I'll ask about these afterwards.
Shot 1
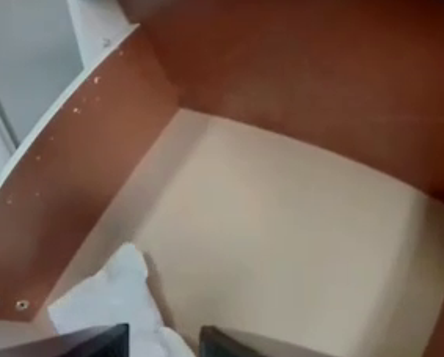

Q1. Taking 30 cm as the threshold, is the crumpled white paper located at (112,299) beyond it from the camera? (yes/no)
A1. no

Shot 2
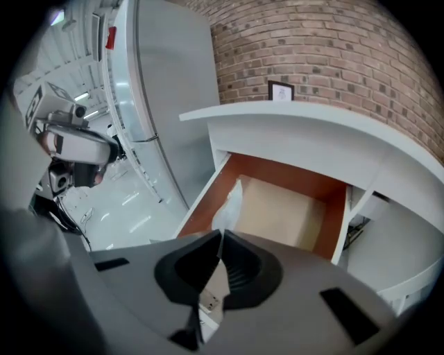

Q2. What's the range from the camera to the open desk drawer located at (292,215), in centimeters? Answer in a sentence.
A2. The open desk drawer located at (292,215) sits about 23.4 cm away.

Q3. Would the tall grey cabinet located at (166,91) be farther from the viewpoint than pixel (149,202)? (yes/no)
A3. no

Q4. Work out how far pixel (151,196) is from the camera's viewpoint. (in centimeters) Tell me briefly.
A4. Maybe 117.5 cm.

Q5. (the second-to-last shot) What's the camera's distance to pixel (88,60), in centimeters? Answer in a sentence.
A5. The depth is 15.9 cm.

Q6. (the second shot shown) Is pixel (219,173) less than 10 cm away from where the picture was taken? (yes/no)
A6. no

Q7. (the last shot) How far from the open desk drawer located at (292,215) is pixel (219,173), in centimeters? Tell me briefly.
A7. Roughly 22.3 cm.

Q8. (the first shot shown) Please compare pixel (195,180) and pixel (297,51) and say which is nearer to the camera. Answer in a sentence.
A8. That would be pixel (297,51).

